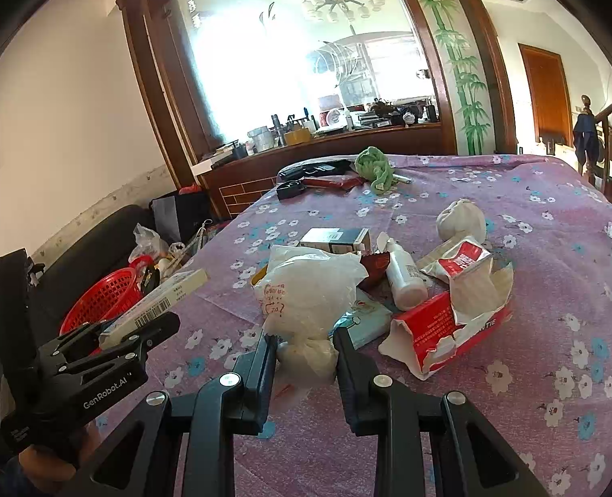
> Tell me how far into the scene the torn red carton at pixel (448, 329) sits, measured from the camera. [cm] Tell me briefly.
The torn red carton at pixel (448, 329) has a depth from the camera of 15.1 cm.
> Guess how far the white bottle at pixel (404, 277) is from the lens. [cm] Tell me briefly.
The white bottle at pixel (404, 277) has a depth from the camera of 19.6 cm.
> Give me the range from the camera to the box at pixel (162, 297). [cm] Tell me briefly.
In camera coordinates, the box at pixel (162, 297) has a depth of 17.7 cm.
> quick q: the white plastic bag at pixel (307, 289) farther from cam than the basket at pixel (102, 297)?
Nope.
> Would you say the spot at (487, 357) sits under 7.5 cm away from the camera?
Nope.
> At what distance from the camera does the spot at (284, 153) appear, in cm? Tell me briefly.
The z-distance from the camera to the spot at (284, 153) is 94.8 cm.
